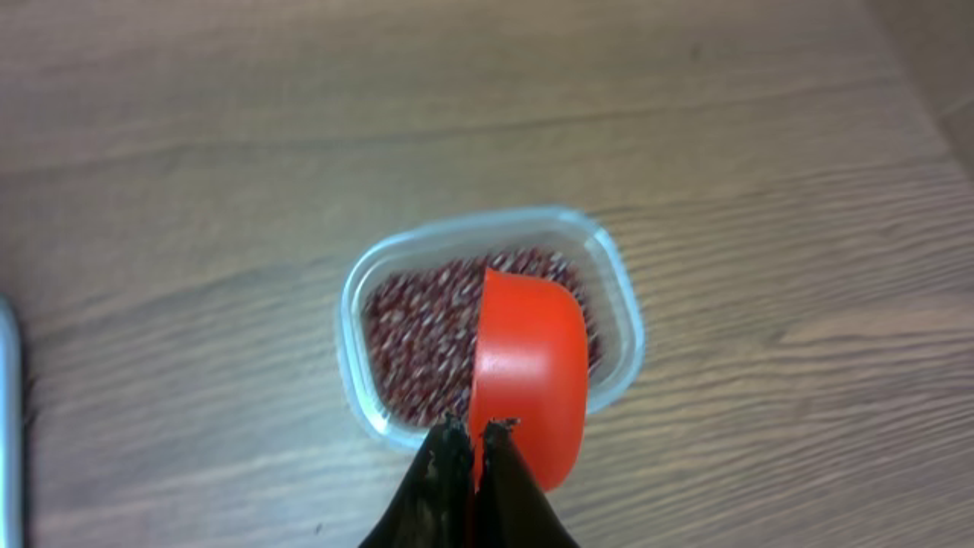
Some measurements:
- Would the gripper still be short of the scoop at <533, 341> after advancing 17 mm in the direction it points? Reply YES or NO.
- YES
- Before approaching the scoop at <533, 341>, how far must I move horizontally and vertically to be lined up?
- 12 mm to the right, 8 mm up
